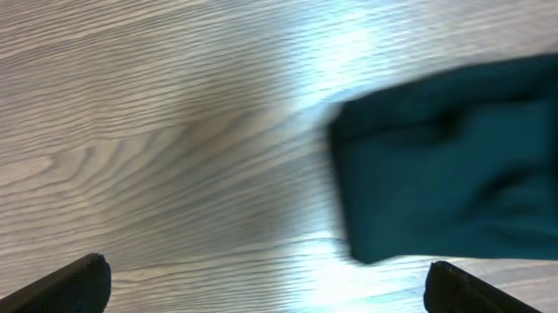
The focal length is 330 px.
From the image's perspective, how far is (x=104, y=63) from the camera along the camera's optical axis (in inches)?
10.66

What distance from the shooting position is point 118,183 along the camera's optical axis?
0.291m

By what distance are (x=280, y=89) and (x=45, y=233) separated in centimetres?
25.6

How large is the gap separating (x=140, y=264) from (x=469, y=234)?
0.985ft

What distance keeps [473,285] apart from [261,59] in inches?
9.03

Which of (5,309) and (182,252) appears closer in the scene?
(5,309)

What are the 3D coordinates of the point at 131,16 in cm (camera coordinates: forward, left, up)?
(26.3, 12.0, 11.4)

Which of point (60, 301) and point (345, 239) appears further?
point (345, 239)

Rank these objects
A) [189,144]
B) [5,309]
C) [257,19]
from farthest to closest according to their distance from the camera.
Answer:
[189,144], [257,19], [5,309]

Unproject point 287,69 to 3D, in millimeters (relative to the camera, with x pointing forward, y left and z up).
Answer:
(271, -7, 71)

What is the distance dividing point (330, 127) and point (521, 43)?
0.541 feet

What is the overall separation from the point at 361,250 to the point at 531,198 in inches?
5.68

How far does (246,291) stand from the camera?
0.311m

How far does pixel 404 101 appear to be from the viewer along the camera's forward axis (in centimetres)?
27.3

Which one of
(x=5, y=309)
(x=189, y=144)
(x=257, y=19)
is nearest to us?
(x=5, y=309)

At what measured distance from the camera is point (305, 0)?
0.855 feet

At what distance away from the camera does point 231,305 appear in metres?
0.314

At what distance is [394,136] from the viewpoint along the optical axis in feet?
0.903

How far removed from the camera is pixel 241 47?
0.879 ft

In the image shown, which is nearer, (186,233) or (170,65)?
(170,65)

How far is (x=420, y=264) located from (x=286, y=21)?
0.244m

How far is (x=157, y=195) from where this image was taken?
0.293 m

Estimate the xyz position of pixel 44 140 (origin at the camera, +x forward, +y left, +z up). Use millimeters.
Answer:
(284, 207, 14)
